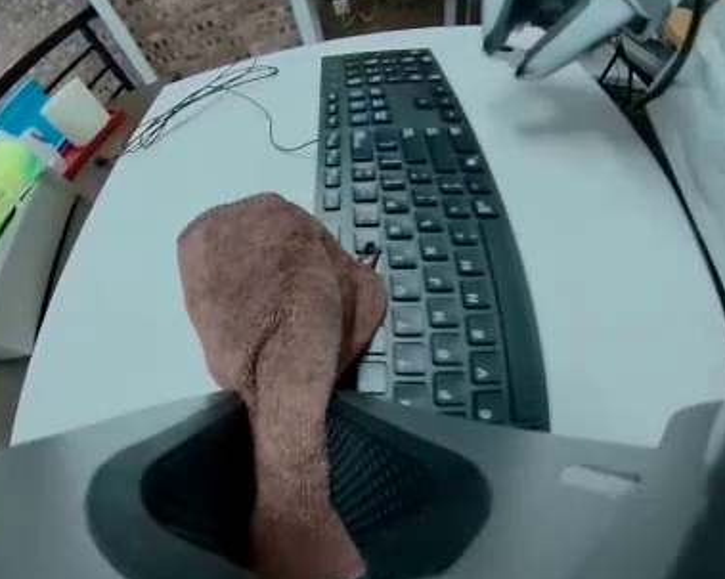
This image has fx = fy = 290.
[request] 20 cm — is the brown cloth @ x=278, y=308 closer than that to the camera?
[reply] yes
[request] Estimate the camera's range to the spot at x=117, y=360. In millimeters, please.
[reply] Looks like 168 mm.
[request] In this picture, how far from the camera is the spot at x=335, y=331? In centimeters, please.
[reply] Around 10.5 cm.
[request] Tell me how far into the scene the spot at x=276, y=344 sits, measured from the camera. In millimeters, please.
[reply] Roughly 94 mm.
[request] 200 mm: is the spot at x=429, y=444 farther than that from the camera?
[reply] no
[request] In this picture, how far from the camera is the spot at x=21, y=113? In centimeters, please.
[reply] Roughly 21.7 cm from the viewpoint.
